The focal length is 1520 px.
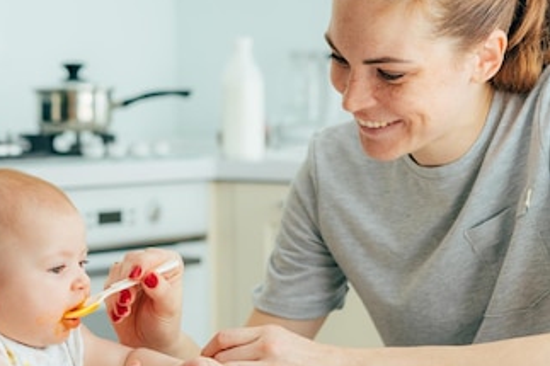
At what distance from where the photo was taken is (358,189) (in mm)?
1903

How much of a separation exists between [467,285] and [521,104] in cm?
22

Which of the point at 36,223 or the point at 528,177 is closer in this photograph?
the point at 36,223

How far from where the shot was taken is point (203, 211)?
3.63m

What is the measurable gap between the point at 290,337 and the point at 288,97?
9.03 ft

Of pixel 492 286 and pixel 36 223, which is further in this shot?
pixel 492 286

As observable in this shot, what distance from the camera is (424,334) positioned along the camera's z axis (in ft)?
6.11

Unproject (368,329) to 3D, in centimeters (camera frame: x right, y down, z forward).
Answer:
(21, 33, 346)

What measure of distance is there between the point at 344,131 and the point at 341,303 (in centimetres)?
23

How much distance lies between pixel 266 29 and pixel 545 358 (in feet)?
9.43

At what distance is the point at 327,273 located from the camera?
76.7 inches

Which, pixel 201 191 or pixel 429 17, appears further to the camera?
pixel 201 191

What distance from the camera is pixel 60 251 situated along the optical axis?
1.49m

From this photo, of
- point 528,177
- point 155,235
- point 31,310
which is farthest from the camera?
point 155,235

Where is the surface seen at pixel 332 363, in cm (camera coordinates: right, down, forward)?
(6, 18, 150)

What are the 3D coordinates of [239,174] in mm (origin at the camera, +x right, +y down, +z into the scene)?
(-85, -20, 3615)

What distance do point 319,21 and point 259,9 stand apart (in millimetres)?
216

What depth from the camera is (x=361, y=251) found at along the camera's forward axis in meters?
1.89

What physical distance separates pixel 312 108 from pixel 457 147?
2368 millimetres

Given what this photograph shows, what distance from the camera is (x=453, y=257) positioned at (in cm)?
181

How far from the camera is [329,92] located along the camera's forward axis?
4.17 m

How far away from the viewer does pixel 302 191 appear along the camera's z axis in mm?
1956

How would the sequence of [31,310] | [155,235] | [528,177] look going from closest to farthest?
[31,310], [528,177], [155,235]
